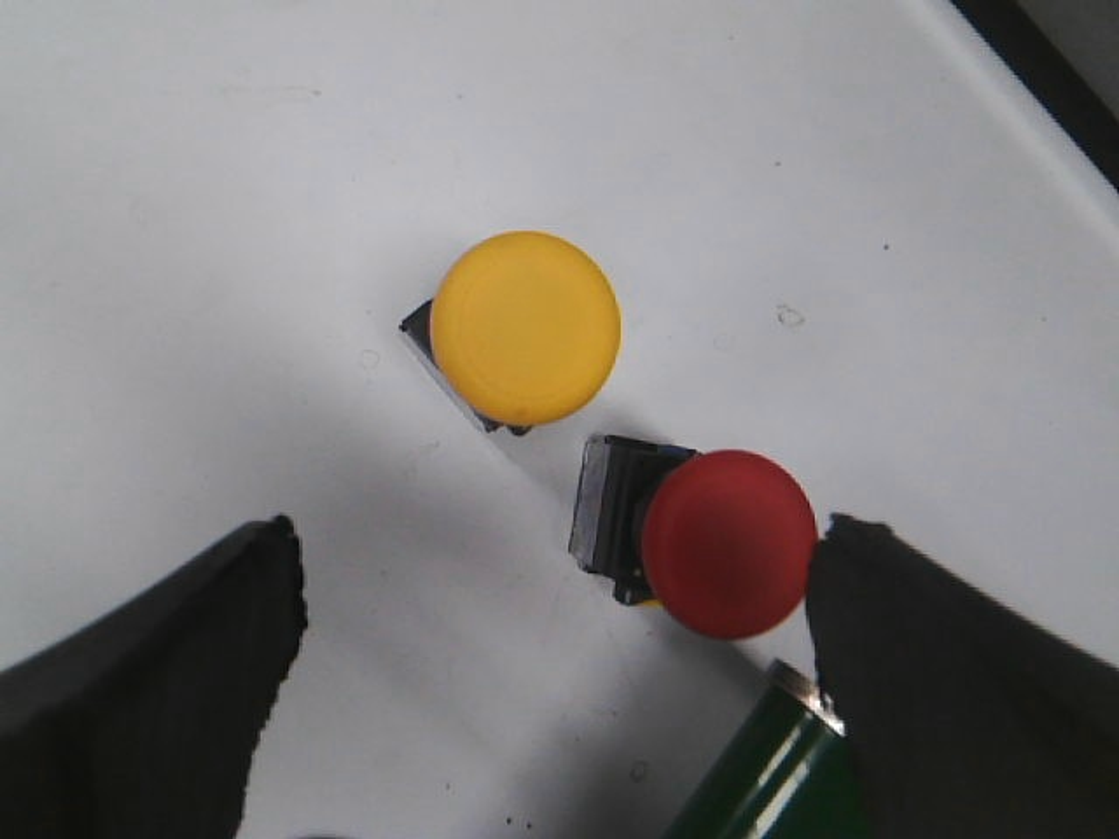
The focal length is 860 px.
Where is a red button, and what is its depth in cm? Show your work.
Location: (728, 537)
Opposite edges: (706, 633), (748, 452)
Apparent size = sqrt((748 - 706)**2 + (633 - 452)**2) = 186 px
True size ~ 3.8 cm
Distance from the camera = focal length * true size / apparent size = 860 * 3.8 / 186 = 17.6 cm
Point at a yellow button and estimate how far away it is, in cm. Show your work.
Location: (527, 318)
Opposite edges: (459, 261), (593, 394)
Apparent size = sqrt((593 - 459)**2 + (394 - 261)**2) = 189 px
True size ~ 3.8 cm
Distance from the camera = focal length * true size / apparent size = 860 * 3.8 / 189 = 17.3 cm
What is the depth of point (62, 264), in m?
0.22
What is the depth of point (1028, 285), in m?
0.28
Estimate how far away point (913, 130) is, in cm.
27.7
